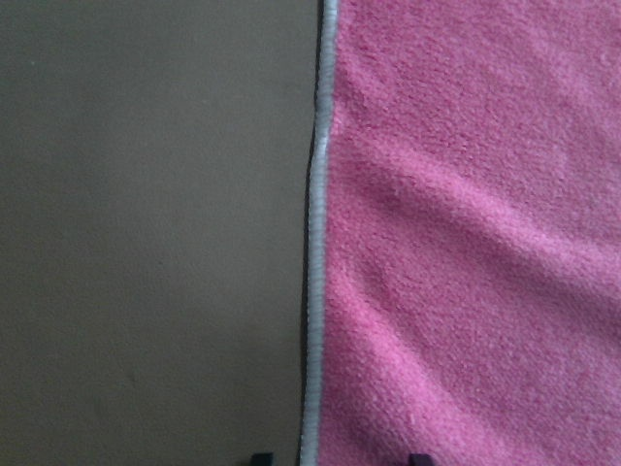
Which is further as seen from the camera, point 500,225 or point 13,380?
point 500,225

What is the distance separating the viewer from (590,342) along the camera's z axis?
0.178m

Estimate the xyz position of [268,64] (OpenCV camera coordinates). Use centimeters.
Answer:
(-1.6, -6.5, 17.1)

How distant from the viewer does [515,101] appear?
0.611 ft

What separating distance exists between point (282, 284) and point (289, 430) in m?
0.050

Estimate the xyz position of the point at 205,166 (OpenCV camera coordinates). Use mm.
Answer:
(-38, -25, 162)

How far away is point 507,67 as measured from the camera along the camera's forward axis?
188 mm

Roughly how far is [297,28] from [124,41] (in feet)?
0.210

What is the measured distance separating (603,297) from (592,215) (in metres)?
0.034

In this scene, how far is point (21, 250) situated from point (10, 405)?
0.049 meters

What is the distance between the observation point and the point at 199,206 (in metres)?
0.160

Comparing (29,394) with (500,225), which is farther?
(500,225)

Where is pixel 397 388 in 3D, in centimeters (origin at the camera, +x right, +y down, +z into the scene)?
(3.0, 5.4, 15.9)

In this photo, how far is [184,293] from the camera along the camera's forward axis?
15.6cm

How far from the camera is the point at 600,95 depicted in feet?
0.637

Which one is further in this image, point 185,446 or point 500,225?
point 500,225

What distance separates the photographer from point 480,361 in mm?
168

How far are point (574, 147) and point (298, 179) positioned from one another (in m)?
0.118

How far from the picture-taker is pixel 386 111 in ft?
0.576

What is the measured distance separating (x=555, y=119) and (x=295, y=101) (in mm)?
109

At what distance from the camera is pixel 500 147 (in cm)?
18.2
